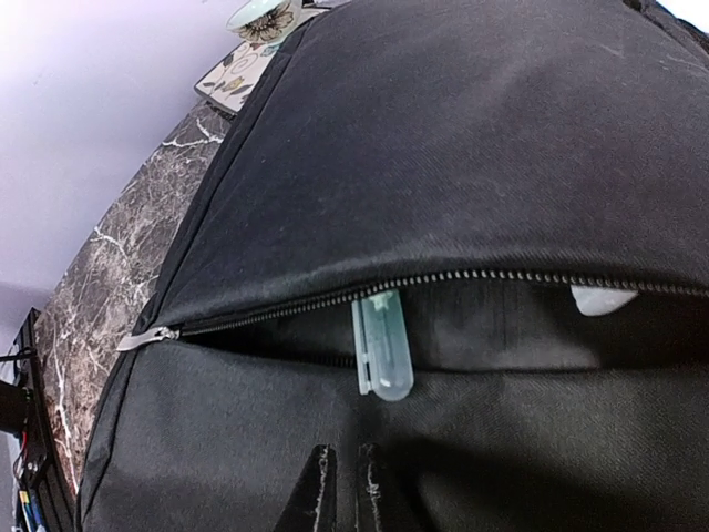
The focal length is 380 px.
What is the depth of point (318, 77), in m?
0.172
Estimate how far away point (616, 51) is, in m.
0.086
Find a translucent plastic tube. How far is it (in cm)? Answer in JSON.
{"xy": [381, 345], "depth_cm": 10.6}
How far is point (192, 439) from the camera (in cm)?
11.4
